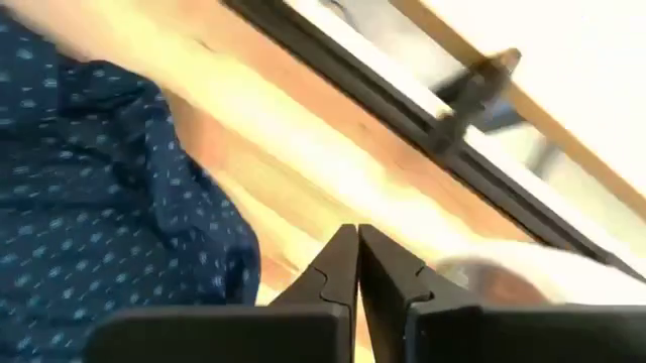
* **depth reading for the point at column 366, row 160:** 0.23 m
* **the point at column 85, row 210 distance from the point at column 366, row 160:** 0.18 m
* **nearer item, the point at column 85, row 210 vs the point at column 367, row 42:** The point at column 85, row 210
* **the point at column 456, row 70 to the point at column 456, row 150 dist:** 0.08 m
